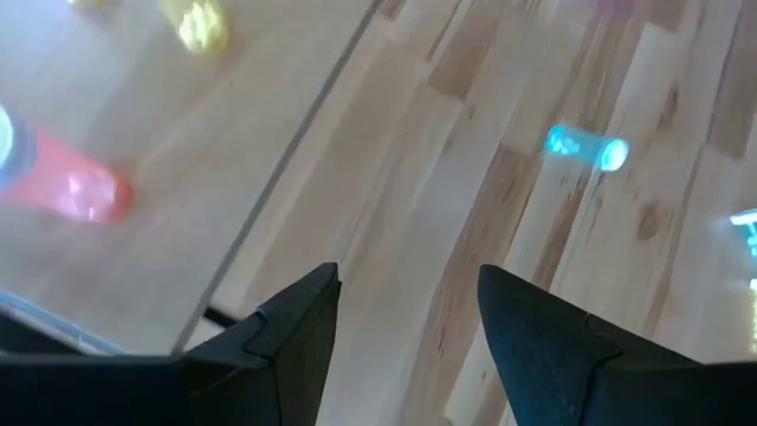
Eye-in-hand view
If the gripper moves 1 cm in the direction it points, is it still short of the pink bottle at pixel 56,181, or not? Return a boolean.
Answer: true
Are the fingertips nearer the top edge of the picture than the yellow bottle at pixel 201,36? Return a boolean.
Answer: False.
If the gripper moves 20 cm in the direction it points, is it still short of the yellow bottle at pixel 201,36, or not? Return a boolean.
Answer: false
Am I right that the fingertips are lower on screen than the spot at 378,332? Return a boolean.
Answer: False.
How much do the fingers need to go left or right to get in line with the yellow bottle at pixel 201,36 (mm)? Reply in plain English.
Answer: To be in line with the yellow bottle at pixel 201,36, the fingertips should slide 91 mm to the left.
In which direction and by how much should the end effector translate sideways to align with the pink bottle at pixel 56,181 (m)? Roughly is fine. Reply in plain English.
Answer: The left/right gap between the gripper fingers and the pink bottle at pixel 56,181 measures 0.11 m to the left.
